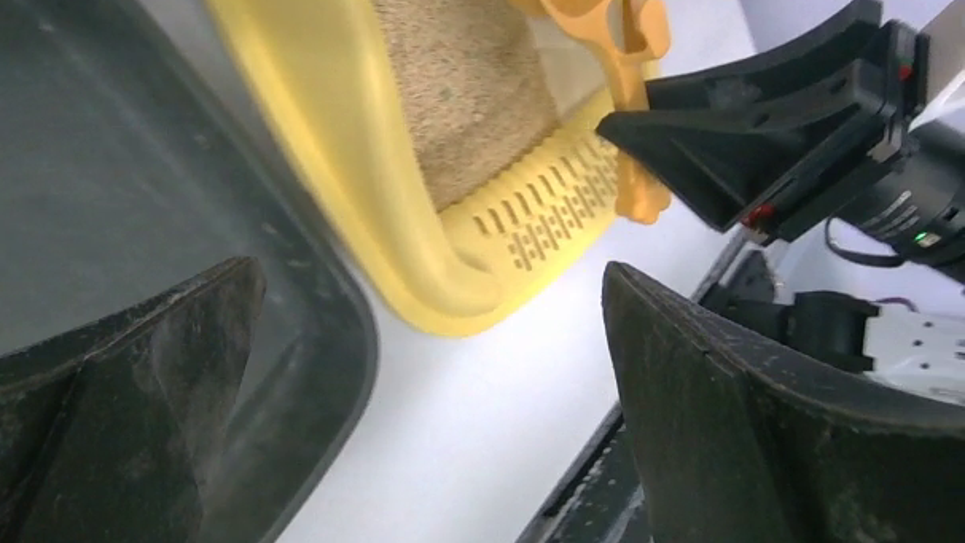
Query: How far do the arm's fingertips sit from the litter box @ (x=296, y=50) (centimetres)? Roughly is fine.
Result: Around 17 cm.
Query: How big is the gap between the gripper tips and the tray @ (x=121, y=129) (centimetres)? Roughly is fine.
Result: Around 25 cm.
